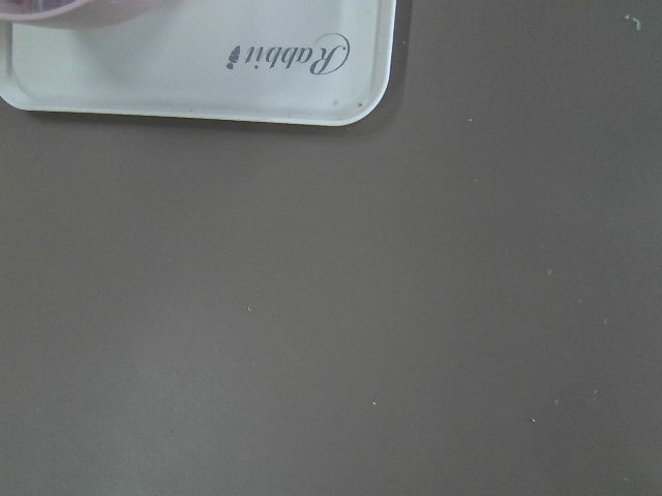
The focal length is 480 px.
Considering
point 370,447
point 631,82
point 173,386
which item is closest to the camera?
point 631,82

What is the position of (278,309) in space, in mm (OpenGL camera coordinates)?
(-39, -43, -352)

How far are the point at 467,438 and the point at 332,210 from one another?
18.5 cm

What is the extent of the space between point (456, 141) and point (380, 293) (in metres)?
0.12

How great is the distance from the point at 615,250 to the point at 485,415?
0.14 m

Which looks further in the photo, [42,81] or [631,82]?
[42,81]

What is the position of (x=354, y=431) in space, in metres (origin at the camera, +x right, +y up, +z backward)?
(0.017, -0.132, -0.350)

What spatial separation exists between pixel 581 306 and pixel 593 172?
0.09 meters

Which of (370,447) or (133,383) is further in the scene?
(133,383)

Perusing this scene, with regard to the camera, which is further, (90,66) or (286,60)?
(90,66)

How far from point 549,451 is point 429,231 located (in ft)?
0.56

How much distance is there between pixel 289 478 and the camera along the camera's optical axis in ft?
1.19

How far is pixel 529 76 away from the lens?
30.6cm

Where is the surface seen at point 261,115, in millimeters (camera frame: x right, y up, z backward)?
(-49, 95, -335)

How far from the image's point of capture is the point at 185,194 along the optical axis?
358 millimetres

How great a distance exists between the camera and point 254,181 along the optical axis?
347mm

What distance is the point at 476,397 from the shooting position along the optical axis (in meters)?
0.33

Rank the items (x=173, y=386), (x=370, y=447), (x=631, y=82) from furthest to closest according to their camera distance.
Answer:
(x=173, y=386) > (x=370, y=447) > (x=631, y=82)

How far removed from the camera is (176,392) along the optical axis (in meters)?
0.37

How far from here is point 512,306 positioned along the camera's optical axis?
0.32 metres

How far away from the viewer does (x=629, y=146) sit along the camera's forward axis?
299mm

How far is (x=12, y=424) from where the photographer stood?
408 millimetres

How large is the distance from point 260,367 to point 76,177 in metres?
0.20
